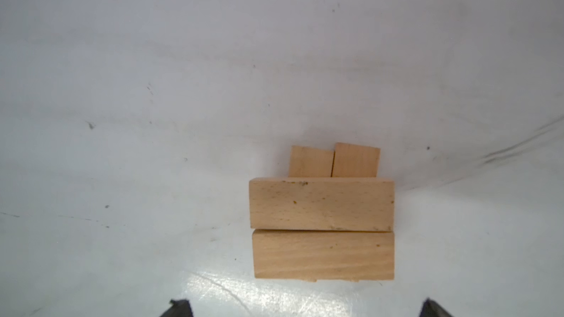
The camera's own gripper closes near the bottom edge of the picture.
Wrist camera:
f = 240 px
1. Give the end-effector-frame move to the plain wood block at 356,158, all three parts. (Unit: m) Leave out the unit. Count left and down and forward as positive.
(-0.030, -0.037, +0.061)
